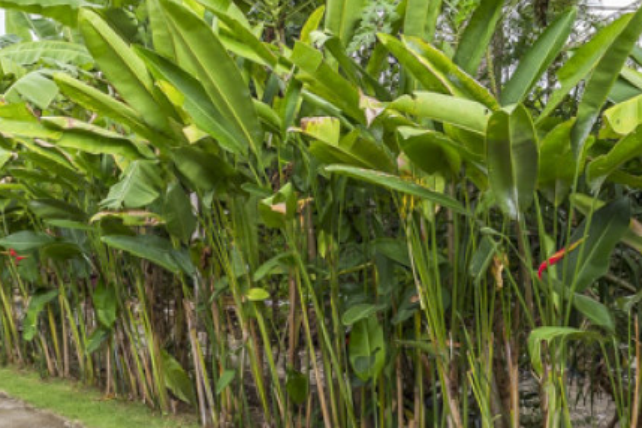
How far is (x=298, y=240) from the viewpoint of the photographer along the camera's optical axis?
2.98 metres

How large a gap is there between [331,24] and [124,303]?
2192 millimetres

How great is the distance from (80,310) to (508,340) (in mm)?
3231

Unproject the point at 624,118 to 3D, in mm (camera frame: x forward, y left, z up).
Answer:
(1765, -741, 226)

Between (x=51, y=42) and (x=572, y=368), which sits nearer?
(x=572, y=368)

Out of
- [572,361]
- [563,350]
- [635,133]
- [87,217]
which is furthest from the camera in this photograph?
[87,217]

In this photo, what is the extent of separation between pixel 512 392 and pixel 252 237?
132 cm

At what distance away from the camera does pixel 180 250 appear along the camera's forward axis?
11.1 feet

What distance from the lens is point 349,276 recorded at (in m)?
3.22

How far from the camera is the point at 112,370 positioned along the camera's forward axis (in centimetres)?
450

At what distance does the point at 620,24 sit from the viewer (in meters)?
1.89

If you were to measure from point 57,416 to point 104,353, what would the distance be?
74cm

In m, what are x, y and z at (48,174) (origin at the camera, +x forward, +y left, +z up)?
(3.81, 1.50, 0.21)

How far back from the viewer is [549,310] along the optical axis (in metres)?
2.26

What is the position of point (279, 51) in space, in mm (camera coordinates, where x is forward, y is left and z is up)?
(2897, 175, 647)

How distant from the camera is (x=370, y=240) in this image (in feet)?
9.48

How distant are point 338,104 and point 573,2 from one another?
1332 mm

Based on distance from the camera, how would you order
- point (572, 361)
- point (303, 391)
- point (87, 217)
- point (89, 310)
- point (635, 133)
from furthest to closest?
point (89, 310), point (87, 217), point (303, 391), point (572, 361), point (635, 133)

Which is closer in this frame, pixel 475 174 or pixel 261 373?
pixel 475 174

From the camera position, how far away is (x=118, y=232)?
3.71 metres

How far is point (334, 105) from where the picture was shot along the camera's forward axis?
235 cm

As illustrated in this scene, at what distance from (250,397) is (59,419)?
1.23 m
